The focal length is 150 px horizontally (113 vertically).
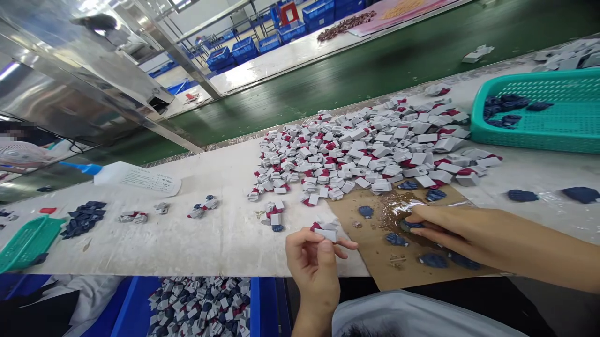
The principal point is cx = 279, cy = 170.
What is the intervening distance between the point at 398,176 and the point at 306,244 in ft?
0.647

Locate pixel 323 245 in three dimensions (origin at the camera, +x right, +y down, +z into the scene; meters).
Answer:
(0.046, 0.104, 0.155)

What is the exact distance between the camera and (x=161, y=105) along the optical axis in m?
1.004

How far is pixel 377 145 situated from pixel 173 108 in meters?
1.102

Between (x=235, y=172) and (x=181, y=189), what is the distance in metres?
0.180

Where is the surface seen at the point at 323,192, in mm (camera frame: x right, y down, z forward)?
(80, 51, 267)

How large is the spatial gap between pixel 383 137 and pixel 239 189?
324 millimetres

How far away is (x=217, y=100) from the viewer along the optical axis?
714 mm

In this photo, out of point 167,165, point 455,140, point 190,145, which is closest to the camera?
point 455,140

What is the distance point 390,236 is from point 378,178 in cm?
10.7

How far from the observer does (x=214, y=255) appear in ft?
0.933

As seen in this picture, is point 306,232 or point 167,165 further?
point 167,165

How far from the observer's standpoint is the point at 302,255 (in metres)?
0.166

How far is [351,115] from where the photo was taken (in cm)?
33.9

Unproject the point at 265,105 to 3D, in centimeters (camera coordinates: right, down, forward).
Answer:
(-42.9, -265.1, 451.9)

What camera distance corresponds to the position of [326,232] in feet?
0.534

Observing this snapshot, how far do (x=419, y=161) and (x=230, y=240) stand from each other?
0.373 m

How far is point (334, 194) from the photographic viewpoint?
250 mm

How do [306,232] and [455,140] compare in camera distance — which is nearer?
[306,232]

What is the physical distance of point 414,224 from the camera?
193 mm

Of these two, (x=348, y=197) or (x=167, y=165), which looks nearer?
(x=348, y=197)

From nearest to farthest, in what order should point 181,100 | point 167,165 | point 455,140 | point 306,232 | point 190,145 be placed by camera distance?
point 306,232 < point 455,140 < point 190,145 < point 167,165 < point 181,100

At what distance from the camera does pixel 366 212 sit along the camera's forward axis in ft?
0.748
